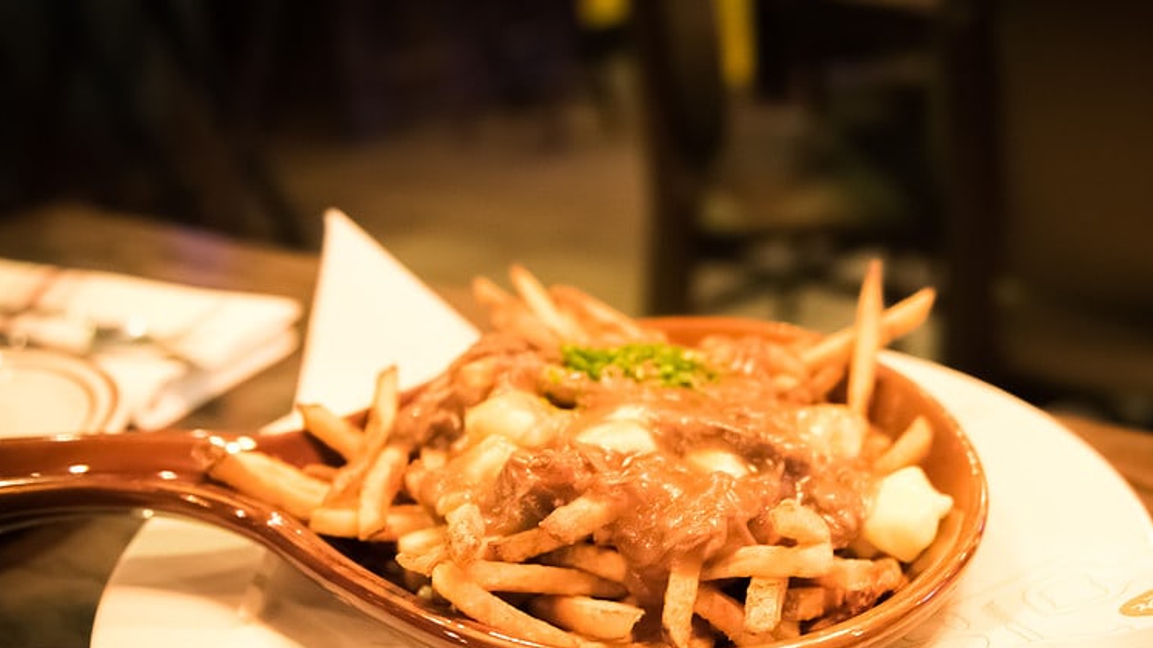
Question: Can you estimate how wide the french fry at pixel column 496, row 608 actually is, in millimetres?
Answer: approximately 8 millimeters

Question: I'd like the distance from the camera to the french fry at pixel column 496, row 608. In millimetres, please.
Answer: approximately 390 millimeters

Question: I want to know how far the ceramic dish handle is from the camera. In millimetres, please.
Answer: approximately 433 millimeters

